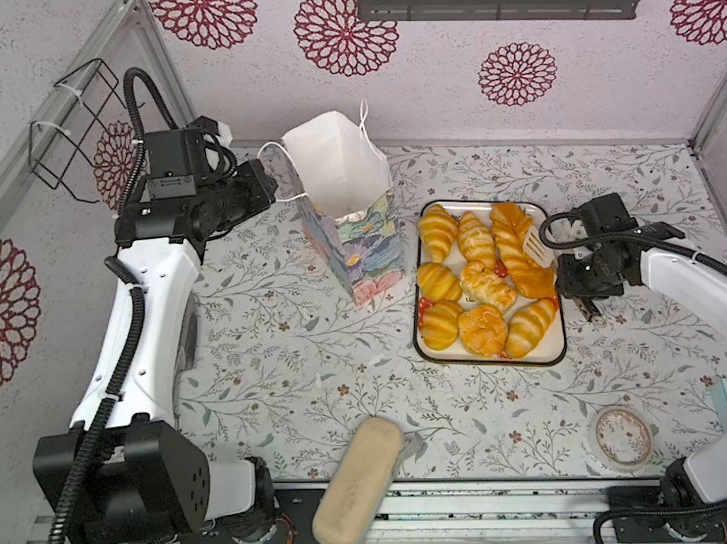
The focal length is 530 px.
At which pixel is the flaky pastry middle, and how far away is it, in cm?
(486, 286), 95.3 cm
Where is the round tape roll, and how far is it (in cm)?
(621, 438), 83.4 cm
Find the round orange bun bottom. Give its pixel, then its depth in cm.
(483, 329), 89.2 cm
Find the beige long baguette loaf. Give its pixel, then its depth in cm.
(365, 462), 78.2 cm
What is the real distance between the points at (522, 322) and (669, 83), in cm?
64.2
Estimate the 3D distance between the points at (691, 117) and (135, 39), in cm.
121.2
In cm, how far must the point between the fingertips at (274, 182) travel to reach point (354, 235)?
14.6
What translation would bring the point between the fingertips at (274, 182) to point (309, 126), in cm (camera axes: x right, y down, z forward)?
3.0, -9.8, 10.7
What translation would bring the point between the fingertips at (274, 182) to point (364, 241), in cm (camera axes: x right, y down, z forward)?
13.1, 9.5, 5.3
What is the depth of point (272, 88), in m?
1.172
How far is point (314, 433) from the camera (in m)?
0.836
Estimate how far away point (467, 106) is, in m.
1.216
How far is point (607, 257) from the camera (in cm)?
69.1
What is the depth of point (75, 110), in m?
0.798
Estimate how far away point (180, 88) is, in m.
1.140
